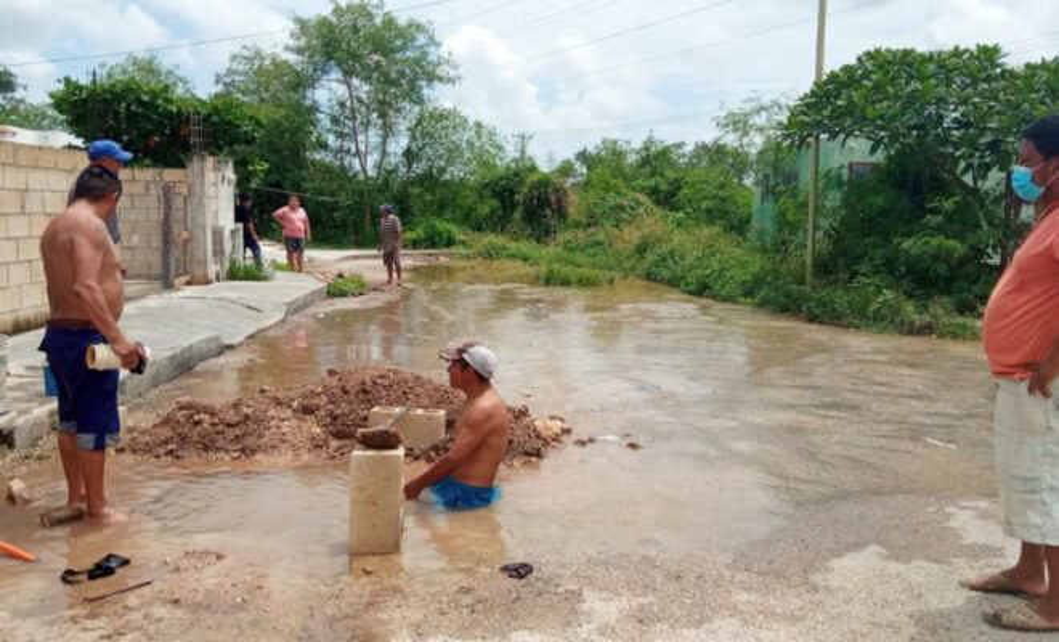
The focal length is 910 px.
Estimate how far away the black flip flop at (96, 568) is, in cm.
418.4
